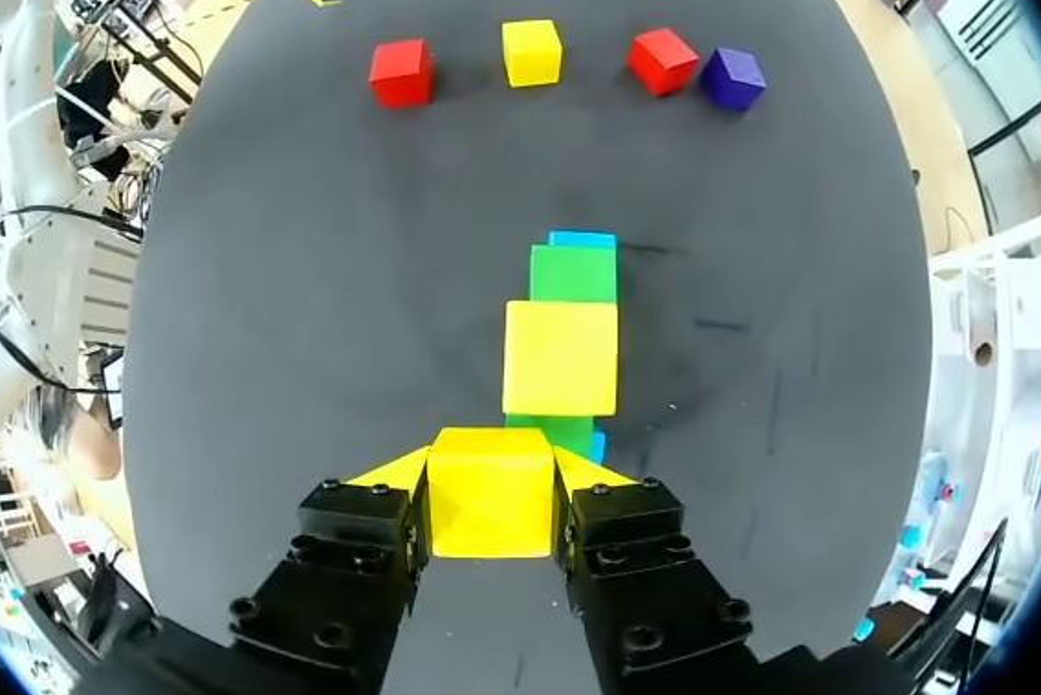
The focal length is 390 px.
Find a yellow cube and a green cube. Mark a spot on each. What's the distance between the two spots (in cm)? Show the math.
Yellow cube: pixel (559, 343), depth: about 10.1 cm
Green cube: pixel (569, 274), depth: about 13.4 cm
Difference across the image: about 2.3 cm
Depth difference = 13.4 - 10.1 = 3.3 cm
Straight-line distance = sqrt(difference across the image^2 + depth difference^2) = sqrt(2.3^2 + 3.3^2) = 4.0 cm
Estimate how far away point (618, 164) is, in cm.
20.1
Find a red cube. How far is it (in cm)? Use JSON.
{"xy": [662, 59], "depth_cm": 17.8}
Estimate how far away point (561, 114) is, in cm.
20.6
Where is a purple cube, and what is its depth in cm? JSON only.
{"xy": [732, 77], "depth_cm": 17.5}
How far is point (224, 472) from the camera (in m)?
0.186
